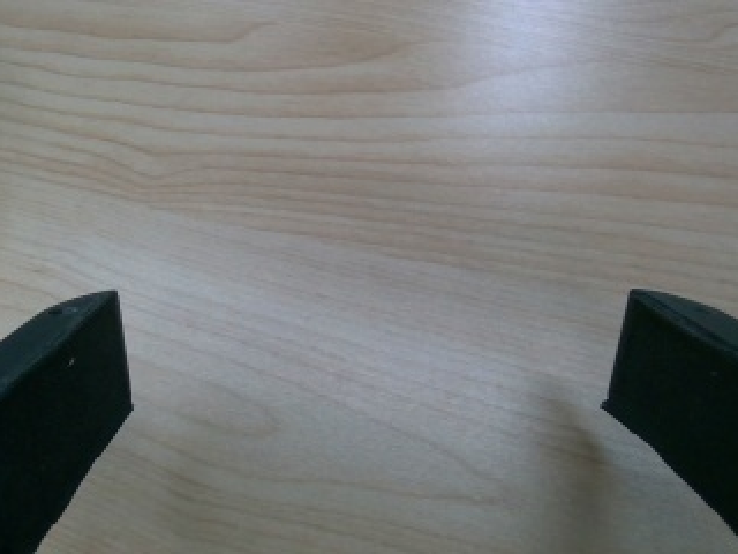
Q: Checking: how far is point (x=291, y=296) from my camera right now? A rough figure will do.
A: ~12 centimetres.
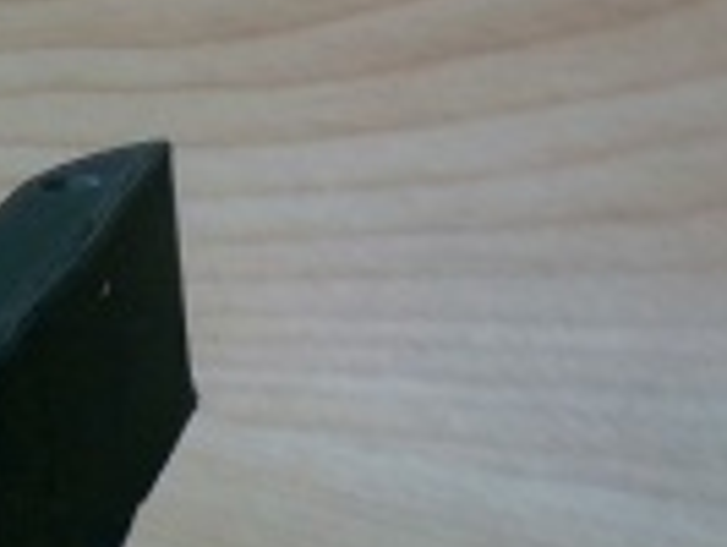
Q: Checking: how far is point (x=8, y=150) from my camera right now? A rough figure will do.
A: ~20 centimetres.
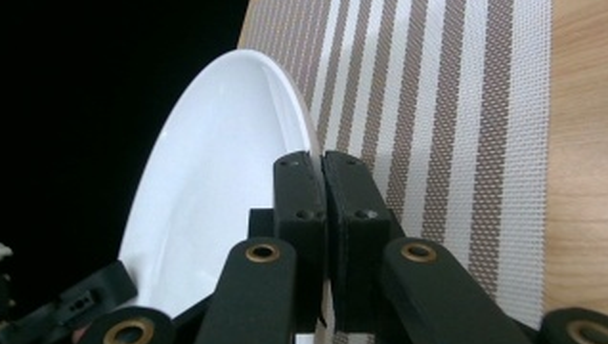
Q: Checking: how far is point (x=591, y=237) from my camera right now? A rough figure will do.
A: ~13 centimetres.
